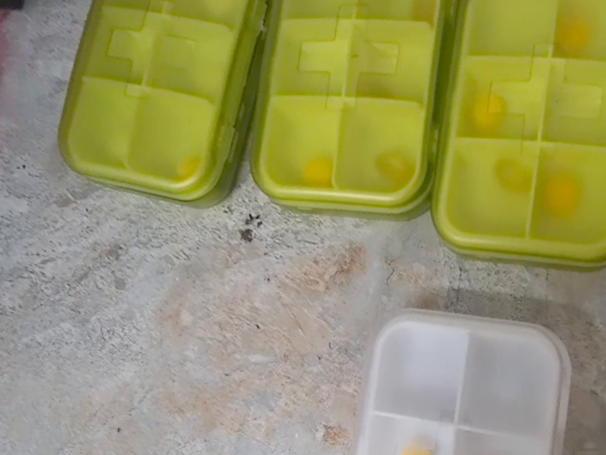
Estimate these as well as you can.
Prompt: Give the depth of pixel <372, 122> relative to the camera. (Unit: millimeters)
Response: Approximately 206 millimeters

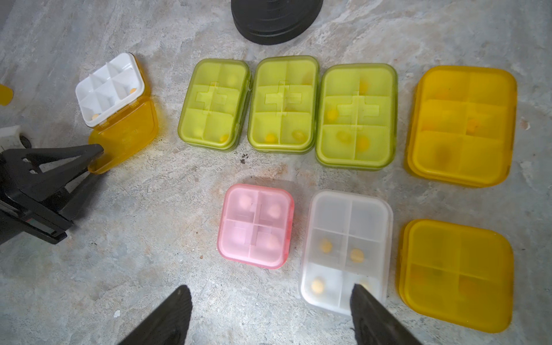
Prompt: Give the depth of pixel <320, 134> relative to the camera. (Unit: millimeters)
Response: Approximately 191 millimeters

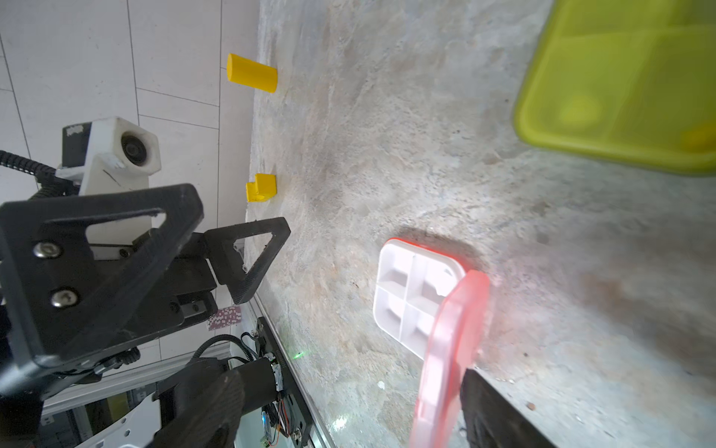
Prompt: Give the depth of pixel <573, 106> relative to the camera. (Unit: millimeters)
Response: Approximately 96 millimeters

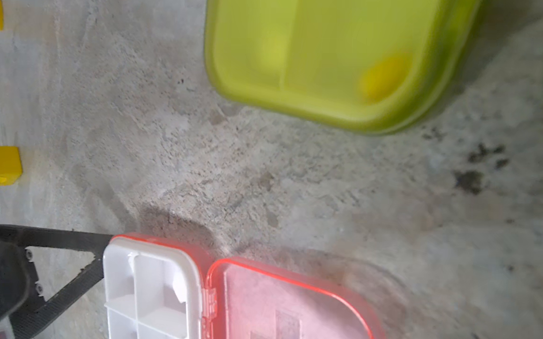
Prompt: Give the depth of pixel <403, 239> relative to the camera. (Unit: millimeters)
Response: Approximately 93 millimeters

